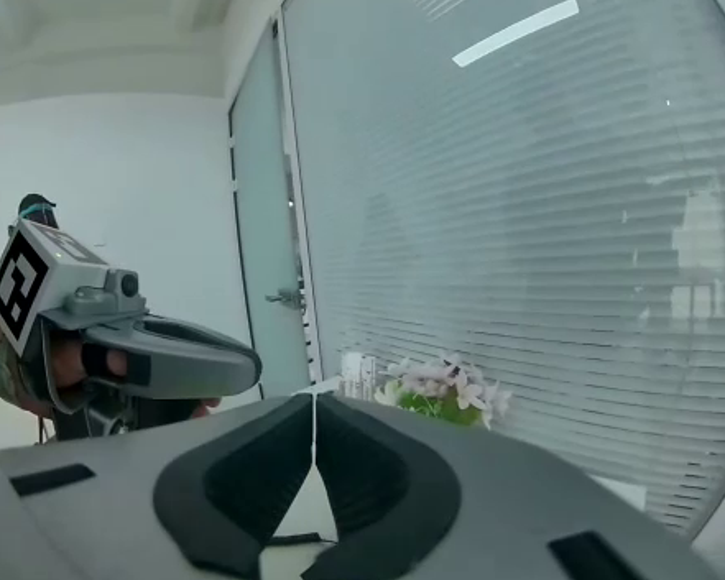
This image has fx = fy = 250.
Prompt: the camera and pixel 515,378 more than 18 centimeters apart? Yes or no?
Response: yes

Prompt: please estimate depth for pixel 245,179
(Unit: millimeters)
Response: 1287

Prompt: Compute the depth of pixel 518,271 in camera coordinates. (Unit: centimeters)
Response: 41.2

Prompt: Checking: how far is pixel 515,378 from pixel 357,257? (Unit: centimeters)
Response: 47.8

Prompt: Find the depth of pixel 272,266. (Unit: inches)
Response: 43.6

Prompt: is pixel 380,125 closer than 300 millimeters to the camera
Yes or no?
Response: no

